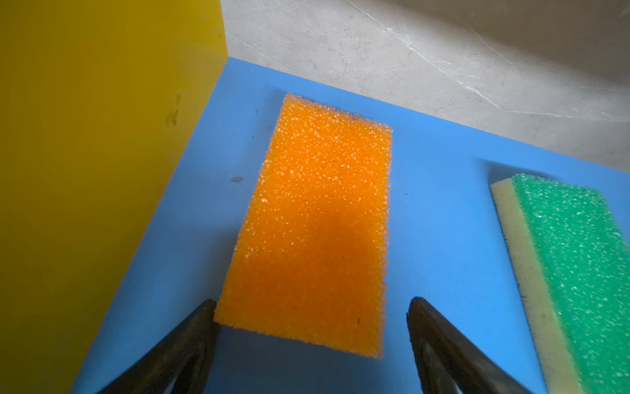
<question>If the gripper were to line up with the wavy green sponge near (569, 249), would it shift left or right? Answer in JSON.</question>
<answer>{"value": "right"}</answer>
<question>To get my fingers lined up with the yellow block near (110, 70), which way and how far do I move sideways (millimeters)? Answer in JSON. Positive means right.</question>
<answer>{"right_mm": -66}</answer>
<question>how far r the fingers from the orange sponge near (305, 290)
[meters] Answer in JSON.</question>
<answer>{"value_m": 0.011}</answer>
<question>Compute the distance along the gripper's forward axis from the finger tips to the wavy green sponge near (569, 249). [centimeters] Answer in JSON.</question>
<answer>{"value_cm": 3.6}</answer>
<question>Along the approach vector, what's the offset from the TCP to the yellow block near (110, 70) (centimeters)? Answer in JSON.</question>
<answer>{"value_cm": 1.7}</answer>
